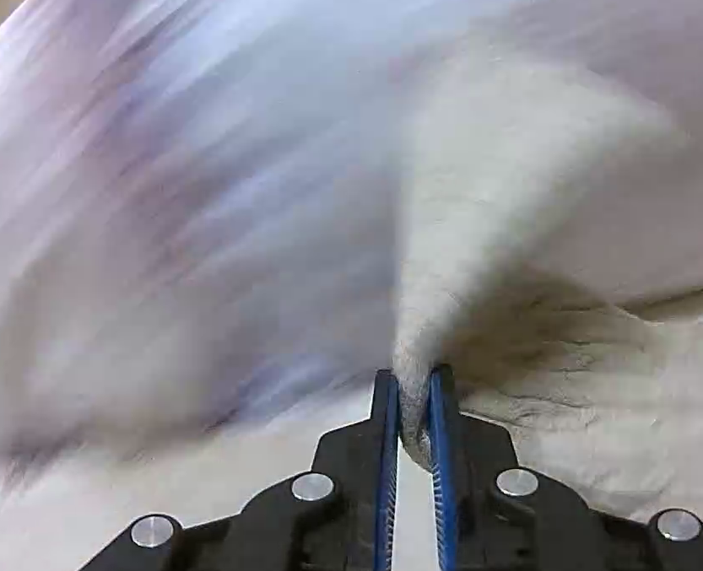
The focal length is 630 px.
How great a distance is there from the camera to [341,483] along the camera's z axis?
0.082 m

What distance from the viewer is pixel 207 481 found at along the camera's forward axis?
405mm

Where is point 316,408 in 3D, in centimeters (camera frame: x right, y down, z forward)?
(-2.4, 8.4, 40.7)

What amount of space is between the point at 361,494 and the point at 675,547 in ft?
0.139

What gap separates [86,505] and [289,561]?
1.519 feet

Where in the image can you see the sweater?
(499, 178)

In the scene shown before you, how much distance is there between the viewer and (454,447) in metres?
0.088

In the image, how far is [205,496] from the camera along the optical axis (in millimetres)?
392

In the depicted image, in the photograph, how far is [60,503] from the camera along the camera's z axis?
1.526 ft

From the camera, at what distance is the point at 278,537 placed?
0.069 m

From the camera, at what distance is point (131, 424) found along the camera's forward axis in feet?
1.475

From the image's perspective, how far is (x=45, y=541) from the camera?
433mm

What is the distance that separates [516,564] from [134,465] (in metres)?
0.456

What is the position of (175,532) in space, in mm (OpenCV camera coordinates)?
(-23, 31, 71)
